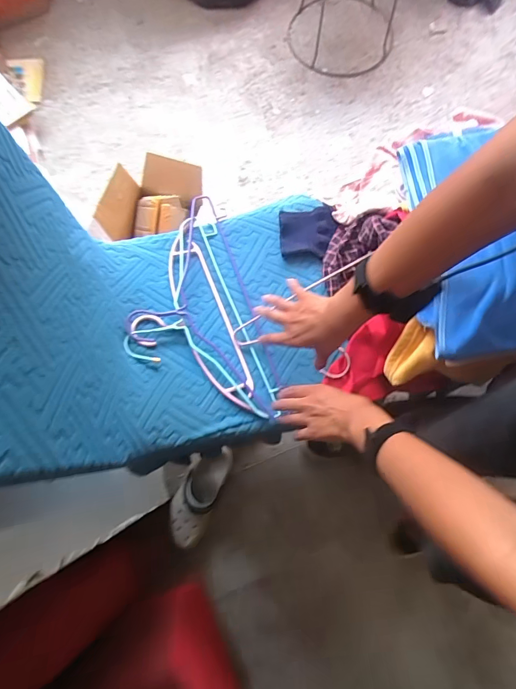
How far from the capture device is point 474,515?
299 mm

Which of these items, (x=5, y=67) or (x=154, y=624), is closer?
(x=154, y=624)

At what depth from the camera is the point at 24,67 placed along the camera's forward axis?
4.425 feet

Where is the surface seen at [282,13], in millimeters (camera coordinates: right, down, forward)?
(89, -1202, 1468)

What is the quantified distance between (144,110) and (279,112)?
18.04 inches

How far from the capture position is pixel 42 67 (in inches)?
53.41

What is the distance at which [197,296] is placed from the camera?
70.1 centimetres

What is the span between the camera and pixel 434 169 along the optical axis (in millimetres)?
600

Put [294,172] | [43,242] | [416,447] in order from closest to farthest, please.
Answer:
[416,447], [43,242], [294,172]

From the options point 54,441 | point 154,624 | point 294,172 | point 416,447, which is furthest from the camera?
point 294,172

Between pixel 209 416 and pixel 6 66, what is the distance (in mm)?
1467

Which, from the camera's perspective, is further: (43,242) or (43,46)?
(43,46)

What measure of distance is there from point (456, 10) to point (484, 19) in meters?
0.108

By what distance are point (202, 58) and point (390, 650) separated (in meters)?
1.933

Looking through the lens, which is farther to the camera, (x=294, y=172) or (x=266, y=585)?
(x=294, y=172)

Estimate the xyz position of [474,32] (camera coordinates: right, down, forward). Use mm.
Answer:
(779, -1122, 1454)

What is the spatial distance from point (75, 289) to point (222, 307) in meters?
0.265

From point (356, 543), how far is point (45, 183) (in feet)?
3.388

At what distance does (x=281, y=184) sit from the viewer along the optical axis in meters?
1.295

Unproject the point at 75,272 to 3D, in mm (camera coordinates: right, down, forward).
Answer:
(-240, -93, 515)

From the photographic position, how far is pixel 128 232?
3.345 ft

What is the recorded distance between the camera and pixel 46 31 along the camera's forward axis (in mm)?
1413

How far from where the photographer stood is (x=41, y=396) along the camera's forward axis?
1.159ft
